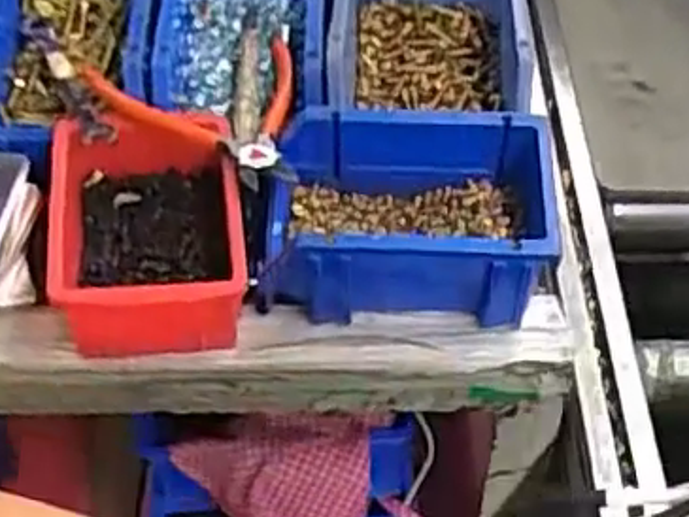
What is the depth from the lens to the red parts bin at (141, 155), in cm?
58.6
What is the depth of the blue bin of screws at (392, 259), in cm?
59.4
